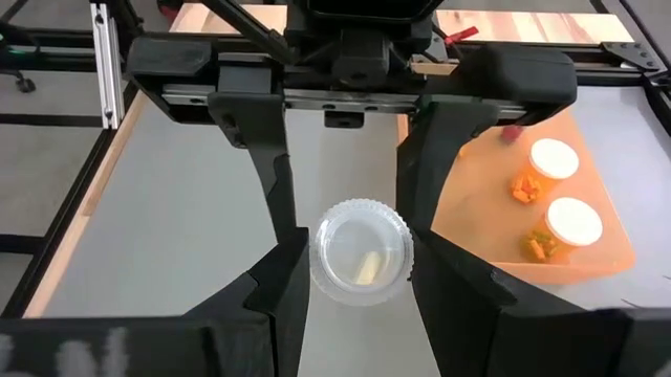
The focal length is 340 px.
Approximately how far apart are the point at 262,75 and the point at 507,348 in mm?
122

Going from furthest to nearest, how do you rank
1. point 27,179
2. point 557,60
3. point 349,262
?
point 27,179
point 557,60
point 349,262

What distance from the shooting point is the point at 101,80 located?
1.438 feet

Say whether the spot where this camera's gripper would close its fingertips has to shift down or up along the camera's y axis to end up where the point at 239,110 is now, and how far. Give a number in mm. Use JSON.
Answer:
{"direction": "up", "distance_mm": 48}

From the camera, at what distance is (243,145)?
0.551 ft

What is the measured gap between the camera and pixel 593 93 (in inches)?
18.54

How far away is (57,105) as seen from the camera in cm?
160.3

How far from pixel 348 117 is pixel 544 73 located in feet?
0.282

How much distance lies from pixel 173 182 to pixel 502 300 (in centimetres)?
40.3

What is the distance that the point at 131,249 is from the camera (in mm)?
355

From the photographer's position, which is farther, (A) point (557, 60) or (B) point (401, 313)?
(B) point (401, 313)

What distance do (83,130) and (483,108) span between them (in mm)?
1831

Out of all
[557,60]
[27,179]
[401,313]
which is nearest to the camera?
[557,60]

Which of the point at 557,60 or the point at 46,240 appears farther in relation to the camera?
the point at 46,240

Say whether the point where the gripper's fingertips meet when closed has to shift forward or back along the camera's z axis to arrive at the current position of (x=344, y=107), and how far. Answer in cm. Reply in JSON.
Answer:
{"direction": "forward", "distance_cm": 5.2}

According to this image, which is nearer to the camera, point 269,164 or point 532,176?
point 269,164

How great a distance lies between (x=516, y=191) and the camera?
38.0 centimetres

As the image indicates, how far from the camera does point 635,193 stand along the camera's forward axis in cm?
38.8

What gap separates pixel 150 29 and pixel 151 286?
0.392 meters

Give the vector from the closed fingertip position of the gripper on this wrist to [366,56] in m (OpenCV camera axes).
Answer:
(0.002, -0.070, 0.026)

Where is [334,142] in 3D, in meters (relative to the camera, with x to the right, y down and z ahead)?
(0.001, -0.053, 0.429)

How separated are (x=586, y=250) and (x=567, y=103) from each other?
0.753 feet

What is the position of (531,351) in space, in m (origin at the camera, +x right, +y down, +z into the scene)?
(0.030, 0.025, 0.051)

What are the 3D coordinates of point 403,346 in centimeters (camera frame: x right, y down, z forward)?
(6.2, 14.5, 30.6)

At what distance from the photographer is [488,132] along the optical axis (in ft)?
1.435

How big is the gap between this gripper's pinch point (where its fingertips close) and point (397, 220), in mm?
13

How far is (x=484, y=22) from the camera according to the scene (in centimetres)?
54.2
